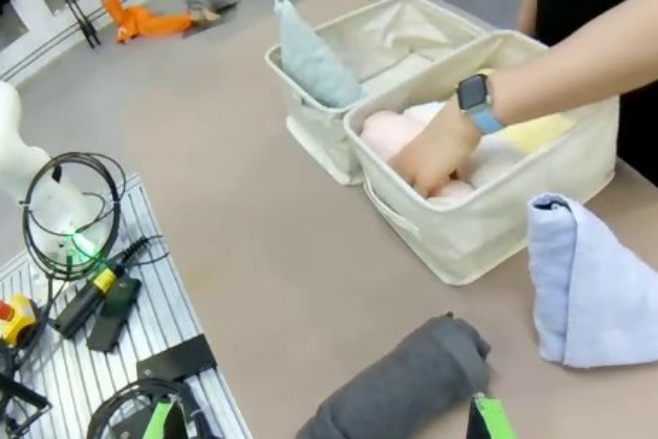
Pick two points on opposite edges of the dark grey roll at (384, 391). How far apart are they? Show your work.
Real size ≈ 7.7 cm
Edge pixels: (367, 368), (414, 432)
Apparent size = √((414 − 367)² + (432 − 368)²) = 79 px
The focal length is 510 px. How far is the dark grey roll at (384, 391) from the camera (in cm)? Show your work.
Depth = focal length × real size ÷ apparent size = 510 × 7.7 ÷ 79 = 49.7 cm
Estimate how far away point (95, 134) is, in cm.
270.1
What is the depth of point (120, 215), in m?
1.005
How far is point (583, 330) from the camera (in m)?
0.446
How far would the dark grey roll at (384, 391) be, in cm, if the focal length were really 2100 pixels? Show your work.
Depth = focal length × real size ÷ apparent size = 2100 × 7.7 ÷ 79 = 204.7 cm
